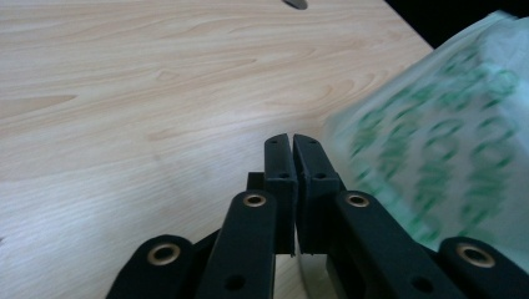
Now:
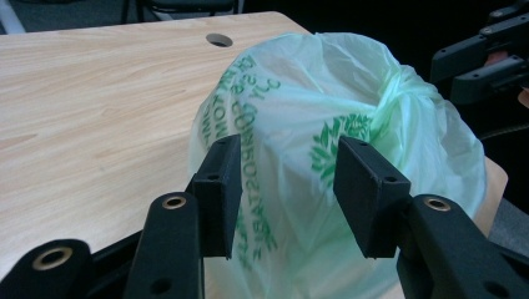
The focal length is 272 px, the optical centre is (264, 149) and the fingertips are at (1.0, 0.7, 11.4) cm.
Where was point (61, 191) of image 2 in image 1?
[107, 183]
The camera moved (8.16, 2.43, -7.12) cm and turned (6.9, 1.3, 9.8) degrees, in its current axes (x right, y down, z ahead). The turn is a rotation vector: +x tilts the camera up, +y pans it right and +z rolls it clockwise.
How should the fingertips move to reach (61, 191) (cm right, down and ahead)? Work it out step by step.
In image 1: (107, 183)
Lens distortion: small
With the camera's turn undone = (107, 183) rotated by (-6.9, -1.3, -9.8) degrees = (105, 246)
Shift in y = 246 - 191 = 55 px
Pixels from centre = 246 - 149 = 97 px
Depth = (focal length * move down - pixels from centre * move ahead) / shift = (272 * 2.43 - 97 * (-7.12)) / 55 = (660.96 - (-690.64)) / 55 = 1351.6 / 55 = 24.6 cm
Right of the camera: about -18.6 cm
Down from the camera: about 3.8 cm
Offset = (right, down, depth) - fingertips = (-18.6, 3.8, 24.6) - (1.0, 0.7, 11.4) = (-19.6, 3.1, 13.2) cm
Would the fingertips close on that exact spot? no
